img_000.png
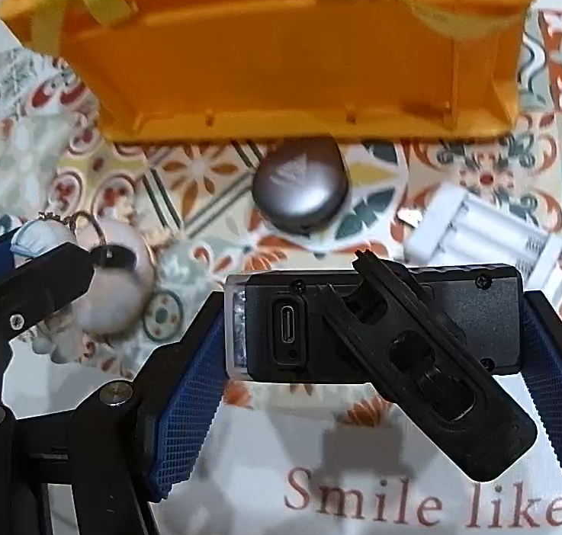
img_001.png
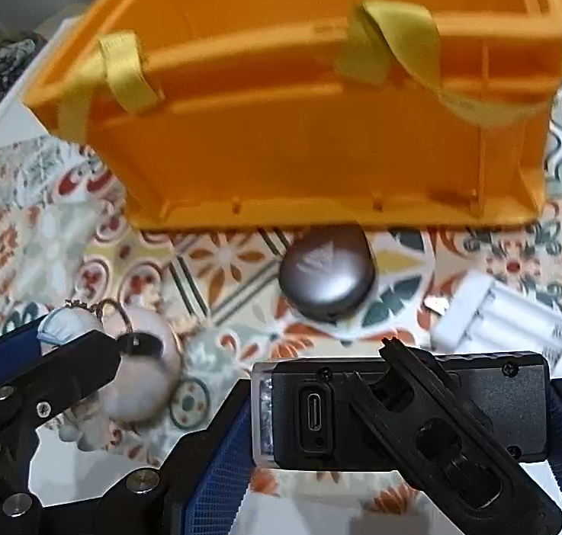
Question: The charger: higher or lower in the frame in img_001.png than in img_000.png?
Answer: lower

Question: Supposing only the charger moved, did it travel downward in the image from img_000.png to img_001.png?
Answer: yes

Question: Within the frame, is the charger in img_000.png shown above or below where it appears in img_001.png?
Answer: above

